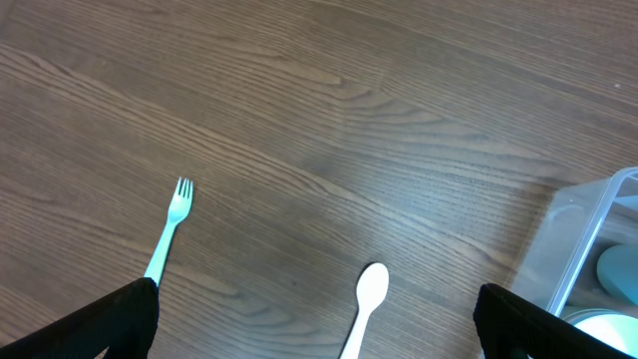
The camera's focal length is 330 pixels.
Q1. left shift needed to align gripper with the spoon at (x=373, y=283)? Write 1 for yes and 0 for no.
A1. 0

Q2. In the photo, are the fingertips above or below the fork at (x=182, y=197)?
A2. below

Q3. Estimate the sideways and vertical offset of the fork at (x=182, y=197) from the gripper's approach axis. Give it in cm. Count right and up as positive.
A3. (-16.6, -11.8)

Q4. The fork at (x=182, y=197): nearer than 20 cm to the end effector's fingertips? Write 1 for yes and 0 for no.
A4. 0

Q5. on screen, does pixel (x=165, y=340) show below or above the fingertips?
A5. below

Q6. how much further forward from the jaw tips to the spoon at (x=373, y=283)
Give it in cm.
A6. 20.4

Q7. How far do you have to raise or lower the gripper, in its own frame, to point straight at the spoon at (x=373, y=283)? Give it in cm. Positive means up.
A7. -19.1

